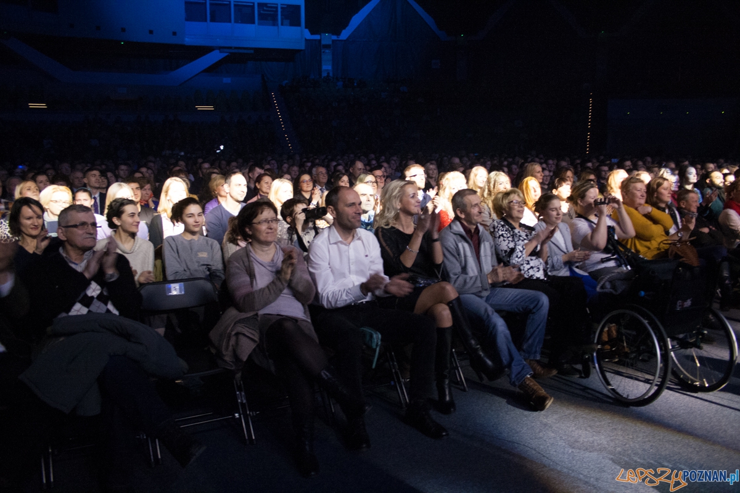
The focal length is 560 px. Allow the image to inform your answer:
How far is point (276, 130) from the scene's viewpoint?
1906cm

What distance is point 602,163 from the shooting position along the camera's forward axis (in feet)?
38.5

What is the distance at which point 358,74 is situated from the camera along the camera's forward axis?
24.5m

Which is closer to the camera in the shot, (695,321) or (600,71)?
(695,321)

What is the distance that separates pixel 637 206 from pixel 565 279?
1.05m

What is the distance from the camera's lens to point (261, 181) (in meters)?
6.08

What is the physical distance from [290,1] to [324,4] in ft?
5.14

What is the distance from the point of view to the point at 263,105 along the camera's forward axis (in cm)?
2028

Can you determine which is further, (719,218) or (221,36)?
(221,36)

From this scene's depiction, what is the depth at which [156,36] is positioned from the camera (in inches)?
820

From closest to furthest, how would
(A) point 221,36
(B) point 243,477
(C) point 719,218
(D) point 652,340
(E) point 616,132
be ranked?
(B) point 243,477 → (D) point 652,340 → (C) point 719,218 → (E) point 616,132 → (A) point 221,36

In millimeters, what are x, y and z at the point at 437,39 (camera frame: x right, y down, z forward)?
(2912, -8949, 24016)

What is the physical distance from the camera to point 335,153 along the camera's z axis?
56.2ft

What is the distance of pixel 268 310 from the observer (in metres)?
2.96

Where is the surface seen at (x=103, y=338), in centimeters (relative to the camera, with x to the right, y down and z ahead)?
(-120, 42, 252)

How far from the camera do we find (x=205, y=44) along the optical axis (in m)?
22.0

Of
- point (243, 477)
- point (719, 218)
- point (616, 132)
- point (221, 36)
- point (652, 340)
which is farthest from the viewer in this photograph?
point (221, 36)

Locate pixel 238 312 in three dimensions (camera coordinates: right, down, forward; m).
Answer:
(-0.70, 0.35, 2.96)

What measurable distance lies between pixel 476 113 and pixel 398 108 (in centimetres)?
306

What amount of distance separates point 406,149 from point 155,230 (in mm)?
14660

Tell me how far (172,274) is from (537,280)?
245 cm

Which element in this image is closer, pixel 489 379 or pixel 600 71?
pixel 489 379

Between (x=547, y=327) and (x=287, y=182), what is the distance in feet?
9.19
